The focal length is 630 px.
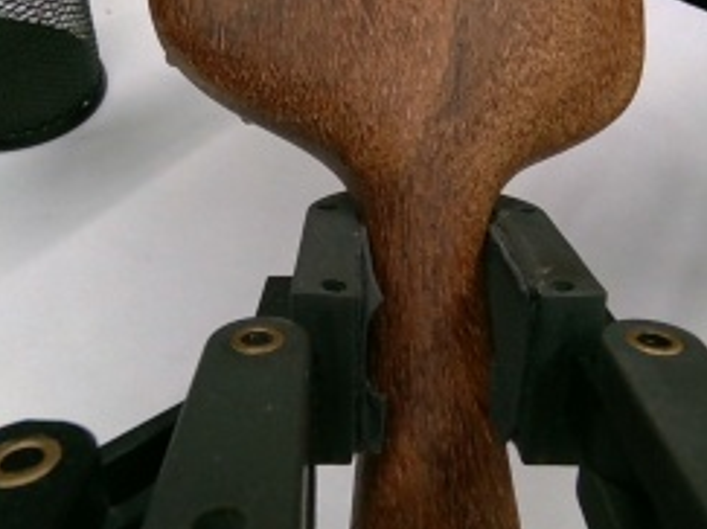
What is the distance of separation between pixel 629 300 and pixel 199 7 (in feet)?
0.706

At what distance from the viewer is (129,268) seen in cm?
22.0

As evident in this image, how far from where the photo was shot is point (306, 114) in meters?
0.080

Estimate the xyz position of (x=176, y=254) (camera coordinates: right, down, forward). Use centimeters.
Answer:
(-6.3, -0.4, 22.7)

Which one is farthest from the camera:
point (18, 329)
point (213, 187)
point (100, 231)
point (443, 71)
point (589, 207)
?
point (589, 207)

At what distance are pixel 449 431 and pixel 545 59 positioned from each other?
0.049 metres

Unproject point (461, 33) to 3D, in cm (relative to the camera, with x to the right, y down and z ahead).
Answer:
(1.4, -2.9, 7.9)

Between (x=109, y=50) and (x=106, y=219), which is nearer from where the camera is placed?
(x=106, y=219)

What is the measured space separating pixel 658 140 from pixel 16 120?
0.295m

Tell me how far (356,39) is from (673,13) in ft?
1.386

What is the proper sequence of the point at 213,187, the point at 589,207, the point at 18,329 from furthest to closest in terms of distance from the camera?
the point at 589,207
the point at 213,187
the point at 18,329

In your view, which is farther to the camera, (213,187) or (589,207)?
(589,207)

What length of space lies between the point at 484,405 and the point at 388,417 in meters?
0.012

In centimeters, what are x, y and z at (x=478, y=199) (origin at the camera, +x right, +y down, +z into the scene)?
(1.6, -0.8, 7.9)

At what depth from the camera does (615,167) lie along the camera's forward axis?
0.297m

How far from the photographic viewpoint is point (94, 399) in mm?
189

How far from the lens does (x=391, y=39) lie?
79 millimetres

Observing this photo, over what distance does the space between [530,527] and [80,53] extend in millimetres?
232

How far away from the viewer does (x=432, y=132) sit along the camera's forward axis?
0.079 metres

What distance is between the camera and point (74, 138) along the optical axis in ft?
0.836

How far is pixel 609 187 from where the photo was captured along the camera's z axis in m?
0.287

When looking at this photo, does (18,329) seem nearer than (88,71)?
Yes

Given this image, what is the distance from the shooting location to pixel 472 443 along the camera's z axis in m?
0.076
